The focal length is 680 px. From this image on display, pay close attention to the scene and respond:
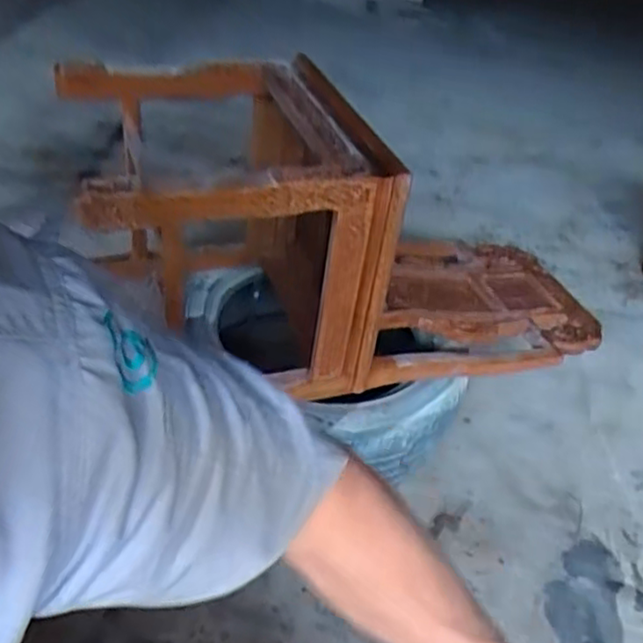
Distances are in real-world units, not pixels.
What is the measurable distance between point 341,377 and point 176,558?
2.648 ft

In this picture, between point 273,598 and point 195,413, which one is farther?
point 273,598

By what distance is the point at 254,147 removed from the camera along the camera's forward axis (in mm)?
1303

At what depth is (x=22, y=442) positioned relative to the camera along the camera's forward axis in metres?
0.238

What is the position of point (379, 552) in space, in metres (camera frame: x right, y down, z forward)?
(0.035, 0.137, 0.402)

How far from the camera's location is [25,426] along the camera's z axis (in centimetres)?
23.6

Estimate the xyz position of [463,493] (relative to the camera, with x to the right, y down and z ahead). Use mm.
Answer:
(262, 317, 1253)

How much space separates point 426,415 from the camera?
1.160 metres

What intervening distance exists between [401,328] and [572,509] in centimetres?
48.0

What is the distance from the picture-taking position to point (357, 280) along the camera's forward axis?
1010mm

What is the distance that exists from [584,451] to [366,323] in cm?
64.3

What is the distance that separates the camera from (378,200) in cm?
91.0

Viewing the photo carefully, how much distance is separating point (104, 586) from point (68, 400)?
0.109 metres

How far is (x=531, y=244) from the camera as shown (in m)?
1.994

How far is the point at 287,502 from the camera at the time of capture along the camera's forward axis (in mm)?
366

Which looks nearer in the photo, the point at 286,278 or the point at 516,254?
the point at 286,278

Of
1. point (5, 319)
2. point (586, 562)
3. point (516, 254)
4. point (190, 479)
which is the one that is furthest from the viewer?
point (516, 254)

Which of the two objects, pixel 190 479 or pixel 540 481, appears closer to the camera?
pixel 190 479

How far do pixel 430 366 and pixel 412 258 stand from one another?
0.341 meters

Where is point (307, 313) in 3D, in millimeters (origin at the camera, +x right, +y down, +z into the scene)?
(-29, -17, 1379)

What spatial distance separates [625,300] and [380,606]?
5.246 feet

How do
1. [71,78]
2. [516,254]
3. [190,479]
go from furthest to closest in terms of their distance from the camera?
[516,254], [71,78], [190,479]

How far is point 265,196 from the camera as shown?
852 mm
